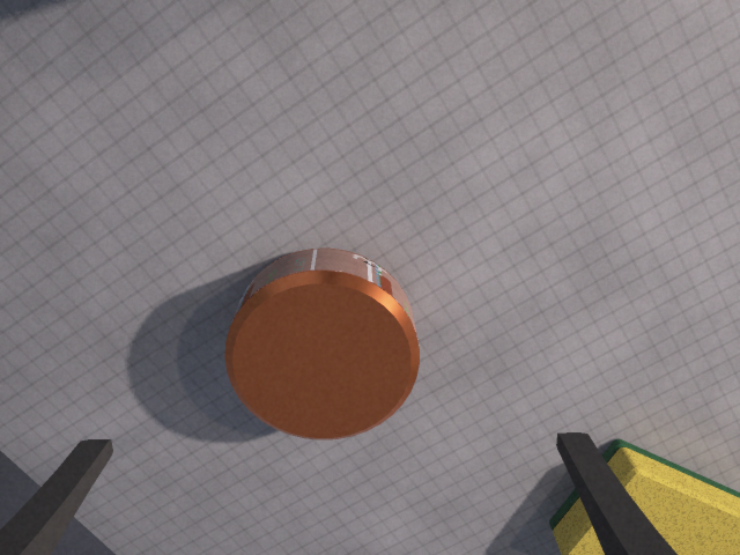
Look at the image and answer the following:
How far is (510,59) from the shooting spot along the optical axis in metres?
0.253

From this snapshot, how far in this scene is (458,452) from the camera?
0.330m

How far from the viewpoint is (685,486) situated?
31.5cm

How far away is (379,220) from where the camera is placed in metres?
0.279

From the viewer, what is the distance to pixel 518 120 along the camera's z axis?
0.263 metres

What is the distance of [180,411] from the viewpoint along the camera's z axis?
1.034 ft

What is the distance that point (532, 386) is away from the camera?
1.035 feet

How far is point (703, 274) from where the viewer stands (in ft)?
0.963

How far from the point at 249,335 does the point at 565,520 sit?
0.205m

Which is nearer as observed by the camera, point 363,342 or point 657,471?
point 363,342

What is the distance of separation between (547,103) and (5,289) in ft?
0.845

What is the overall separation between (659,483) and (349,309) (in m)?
0.185

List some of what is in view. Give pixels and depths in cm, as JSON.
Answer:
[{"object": "sponge", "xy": [666, 502], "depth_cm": 31.4}, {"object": "can", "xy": [323, 345], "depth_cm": 26.3}]

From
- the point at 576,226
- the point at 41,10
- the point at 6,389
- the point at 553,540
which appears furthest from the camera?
the point at 553,540

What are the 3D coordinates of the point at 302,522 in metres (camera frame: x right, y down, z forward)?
(-0.038, 0.137, 0.346)

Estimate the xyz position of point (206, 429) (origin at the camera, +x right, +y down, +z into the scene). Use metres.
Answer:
(-0.085, 0.079, 0.320)

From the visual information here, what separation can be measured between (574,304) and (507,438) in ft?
0.270

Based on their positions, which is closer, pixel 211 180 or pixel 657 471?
pixel 211 180
